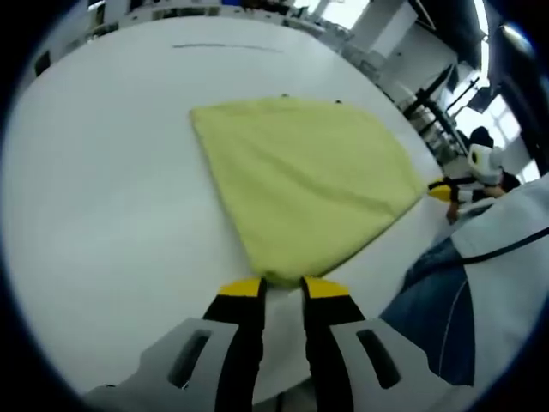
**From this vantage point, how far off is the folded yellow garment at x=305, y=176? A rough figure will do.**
Around 0.18 metres

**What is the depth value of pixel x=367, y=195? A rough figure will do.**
Around 0.21 metres

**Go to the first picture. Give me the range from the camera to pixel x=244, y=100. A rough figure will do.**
Around 0.21 metres

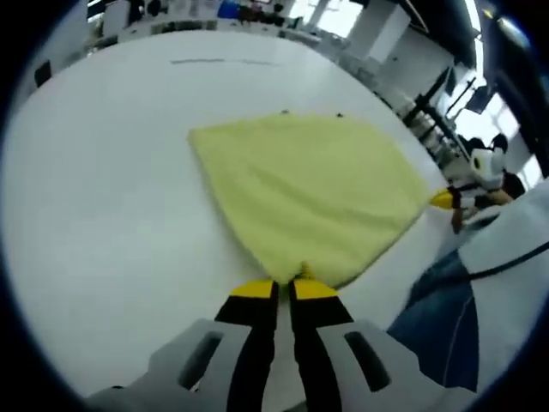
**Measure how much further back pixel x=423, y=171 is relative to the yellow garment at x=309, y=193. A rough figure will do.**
Around 0.19 metres

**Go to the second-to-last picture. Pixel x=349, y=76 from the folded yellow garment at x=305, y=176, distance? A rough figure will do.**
Around 0.53 metres

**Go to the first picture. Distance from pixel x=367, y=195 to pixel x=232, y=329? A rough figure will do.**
Around 0.20 metres

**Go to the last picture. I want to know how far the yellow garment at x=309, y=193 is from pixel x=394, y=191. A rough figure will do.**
Around 0.16 metres

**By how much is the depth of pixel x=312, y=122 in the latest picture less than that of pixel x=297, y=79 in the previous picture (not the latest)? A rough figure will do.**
0.05 metres

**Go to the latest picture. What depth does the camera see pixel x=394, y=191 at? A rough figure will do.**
Around 0.24 metres

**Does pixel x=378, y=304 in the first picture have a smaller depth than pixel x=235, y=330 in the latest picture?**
No

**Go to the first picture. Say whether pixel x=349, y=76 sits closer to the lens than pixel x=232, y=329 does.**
No

